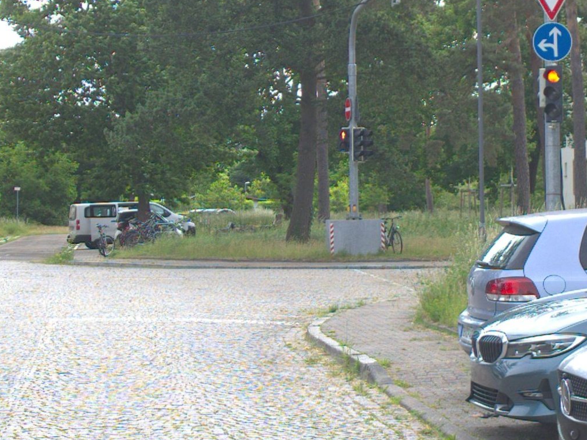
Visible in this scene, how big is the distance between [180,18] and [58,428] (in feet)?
149

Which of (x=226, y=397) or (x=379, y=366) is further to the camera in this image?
(x=379, y=366)

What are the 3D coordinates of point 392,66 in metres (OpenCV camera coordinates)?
(2.72, -4.18, 54.66)

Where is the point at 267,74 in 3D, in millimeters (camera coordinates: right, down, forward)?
(-763, -4228, 58104)

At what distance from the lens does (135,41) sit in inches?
2726

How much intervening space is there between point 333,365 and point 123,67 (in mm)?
51819

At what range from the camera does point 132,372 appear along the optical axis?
60.1 ft

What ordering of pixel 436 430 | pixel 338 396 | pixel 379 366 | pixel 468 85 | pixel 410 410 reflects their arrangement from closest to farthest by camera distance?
pixel 436 430, pixel 410 410, pixel 338 396, pixel 379 366, pixel 468 85

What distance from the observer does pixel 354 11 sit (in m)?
56.0

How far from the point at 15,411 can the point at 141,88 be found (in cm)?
5495

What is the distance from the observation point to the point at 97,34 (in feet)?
226

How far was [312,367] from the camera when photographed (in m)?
19.6

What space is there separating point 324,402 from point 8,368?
165 inches

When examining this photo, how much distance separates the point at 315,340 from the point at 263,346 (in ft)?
3.77

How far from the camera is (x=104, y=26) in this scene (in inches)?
2734

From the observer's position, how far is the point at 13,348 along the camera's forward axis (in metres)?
21.5

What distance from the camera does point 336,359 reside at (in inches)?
789

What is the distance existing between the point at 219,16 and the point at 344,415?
43485 mm

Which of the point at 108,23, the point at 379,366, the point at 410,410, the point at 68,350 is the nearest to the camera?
the point at 410,410

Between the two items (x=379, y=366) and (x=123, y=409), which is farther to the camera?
(x=379, y=366)

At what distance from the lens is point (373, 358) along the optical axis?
62.1 feet

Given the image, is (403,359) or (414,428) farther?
(403,359)

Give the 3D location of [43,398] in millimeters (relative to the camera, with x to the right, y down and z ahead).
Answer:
(-2007, 1421, 15848)
